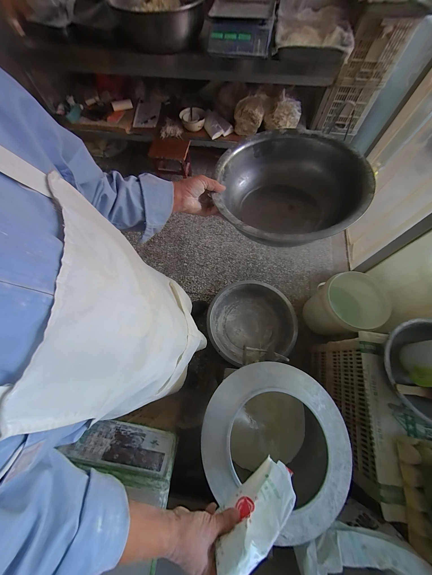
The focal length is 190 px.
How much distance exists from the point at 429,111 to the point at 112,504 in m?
2.221

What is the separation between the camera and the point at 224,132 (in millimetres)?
1423

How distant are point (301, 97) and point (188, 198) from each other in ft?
5.102

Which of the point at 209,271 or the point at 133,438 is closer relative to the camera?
the point at 133,438

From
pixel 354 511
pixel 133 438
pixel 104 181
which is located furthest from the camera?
pixel 354 511

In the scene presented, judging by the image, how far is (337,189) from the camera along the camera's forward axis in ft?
1.507

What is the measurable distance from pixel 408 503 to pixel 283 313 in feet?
2.728

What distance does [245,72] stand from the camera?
3.478 feet

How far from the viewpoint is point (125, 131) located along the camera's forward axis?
1514mm

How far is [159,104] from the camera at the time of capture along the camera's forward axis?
1446 millimetres

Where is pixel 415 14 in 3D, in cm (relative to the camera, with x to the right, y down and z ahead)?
(65.8, -90.4, 63.5)

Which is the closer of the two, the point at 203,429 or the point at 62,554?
the point at 62,554

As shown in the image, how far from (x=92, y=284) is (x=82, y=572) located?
34.7 centimetres

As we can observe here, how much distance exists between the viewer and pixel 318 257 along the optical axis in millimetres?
1477

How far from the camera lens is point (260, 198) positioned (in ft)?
1.826

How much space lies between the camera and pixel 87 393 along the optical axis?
19.3 centimetres

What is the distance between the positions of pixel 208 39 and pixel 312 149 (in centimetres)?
127.4

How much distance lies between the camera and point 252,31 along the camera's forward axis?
0.843 m

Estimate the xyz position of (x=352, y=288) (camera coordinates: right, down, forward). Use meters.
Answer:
(0.811, 0.006, 1.143)

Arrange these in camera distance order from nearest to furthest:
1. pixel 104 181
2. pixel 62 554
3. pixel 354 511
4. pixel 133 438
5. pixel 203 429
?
pixel 62 554, pixel 104 181, pixel 203 429, pixel 133 438, pixel 354 511

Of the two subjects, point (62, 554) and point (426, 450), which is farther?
point (426, 450)

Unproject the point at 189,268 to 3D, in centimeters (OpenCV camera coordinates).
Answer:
(-20.1, -14.9, 147.9)

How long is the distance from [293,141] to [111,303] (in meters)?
0.576
